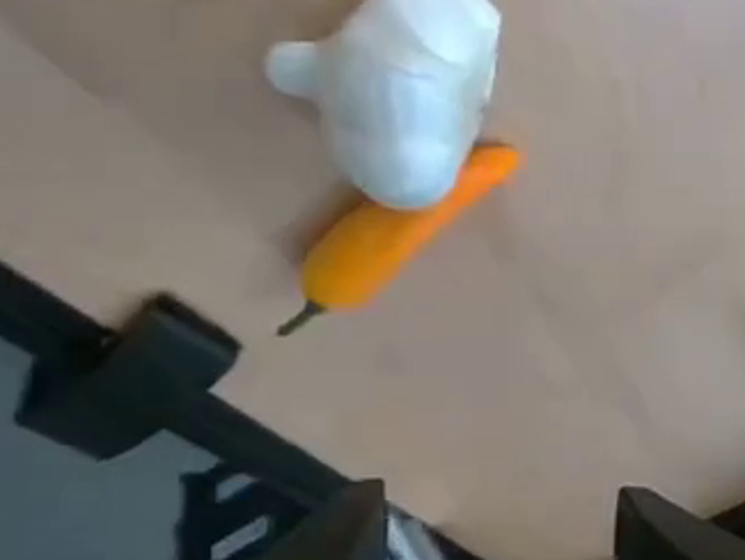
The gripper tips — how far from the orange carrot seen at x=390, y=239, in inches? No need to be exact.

About 3 inches.

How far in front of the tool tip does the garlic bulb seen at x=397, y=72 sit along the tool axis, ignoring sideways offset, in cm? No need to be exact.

The garlic bulb seen at x=397, y=72: 3 centimetres.

